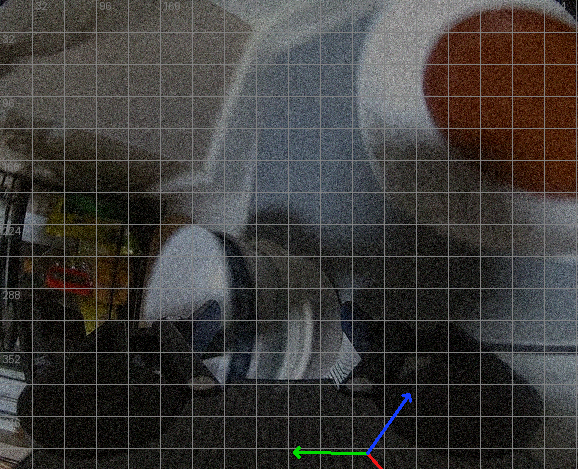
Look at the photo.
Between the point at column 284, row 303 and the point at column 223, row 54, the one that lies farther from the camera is the point at column 223, row 54.
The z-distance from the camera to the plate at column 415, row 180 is 13.1 cm.
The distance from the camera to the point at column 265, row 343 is 11.8 cm.
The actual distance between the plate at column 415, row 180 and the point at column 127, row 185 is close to 52.5 cm.
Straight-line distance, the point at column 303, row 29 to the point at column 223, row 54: 10.5 cm.
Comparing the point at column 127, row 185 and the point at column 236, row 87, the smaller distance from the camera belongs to the point at column 236, row 87.
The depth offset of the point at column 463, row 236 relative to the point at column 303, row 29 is -15.7 cm.
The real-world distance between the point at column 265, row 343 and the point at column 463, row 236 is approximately 10.4 cm.
